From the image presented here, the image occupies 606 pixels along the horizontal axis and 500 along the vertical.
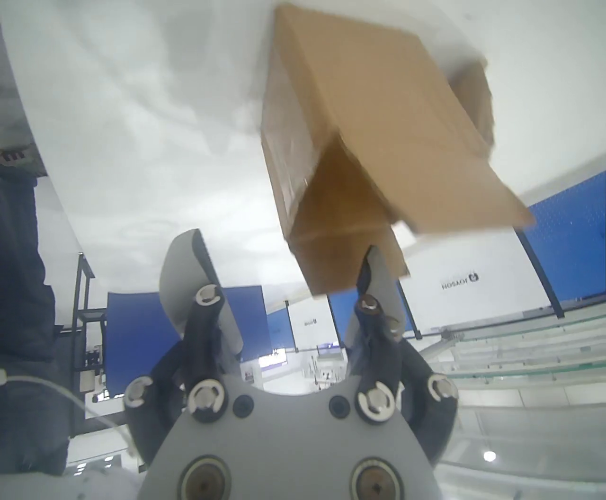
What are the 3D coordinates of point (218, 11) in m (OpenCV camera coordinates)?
(-0.033, -0.103, 0.090)

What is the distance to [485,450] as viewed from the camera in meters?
3.267

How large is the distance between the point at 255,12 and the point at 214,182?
0.399 feet

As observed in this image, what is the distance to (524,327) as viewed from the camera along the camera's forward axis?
11.283 feet

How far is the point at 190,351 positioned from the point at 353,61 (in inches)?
5.09

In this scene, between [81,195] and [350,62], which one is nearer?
[350,62]

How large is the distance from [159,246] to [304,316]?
4.627 meters

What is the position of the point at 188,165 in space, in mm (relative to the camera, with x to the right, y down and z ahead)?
(-81, -64, 170)

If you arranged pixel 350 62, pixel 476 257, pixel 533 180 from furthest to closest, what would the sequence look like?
1. pixel 476 257
2. pixel 533 180
3. pixel 350 62

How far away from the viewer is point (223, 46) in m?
0.103

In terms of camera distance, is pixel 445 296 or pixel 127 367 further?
pixel 445 296

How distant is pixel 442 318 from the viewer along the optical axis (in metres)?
2.683

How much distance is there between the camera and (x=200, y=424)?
55mm

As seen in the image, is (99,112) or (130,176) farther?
(130,176)

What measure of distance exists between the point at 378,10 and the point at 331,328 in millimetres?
4320

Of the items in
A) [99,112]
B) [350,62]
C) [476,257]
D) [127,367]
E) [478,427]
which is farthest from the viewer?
[478,427]

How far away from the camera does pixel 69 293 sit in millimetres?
1942

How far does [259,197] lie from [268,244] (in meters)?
0.132

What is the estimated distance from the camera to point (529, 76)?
0.149 meters

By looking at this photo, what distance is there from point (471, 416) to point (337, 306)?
3277mm

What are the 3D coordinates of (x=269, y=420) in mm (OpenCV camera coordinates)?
(-6, 44, 57)

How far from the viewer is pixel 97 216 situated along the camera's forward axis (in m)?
0.201

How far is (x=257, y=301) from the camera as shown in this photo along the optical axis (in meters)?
0.701
